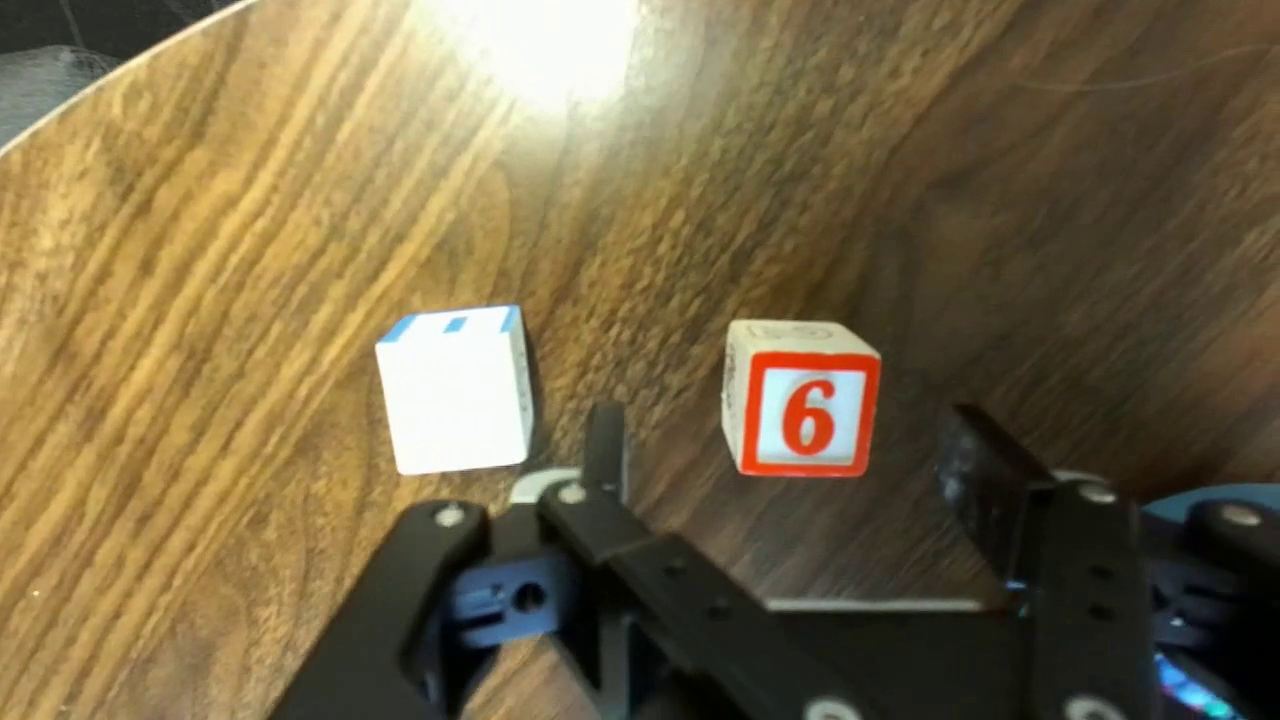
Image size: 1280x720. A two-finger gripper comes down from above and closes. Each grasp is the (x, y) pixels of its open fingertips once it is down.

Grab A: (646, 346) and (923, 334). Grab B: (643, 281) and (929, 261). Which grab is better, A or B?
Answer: A

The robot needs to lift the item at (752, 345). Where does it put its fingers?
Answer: [[682, 377], [880, 381]]

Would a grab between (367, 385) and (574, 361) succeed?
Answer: Yes

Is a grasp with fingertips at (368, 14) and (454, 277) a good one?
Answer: No

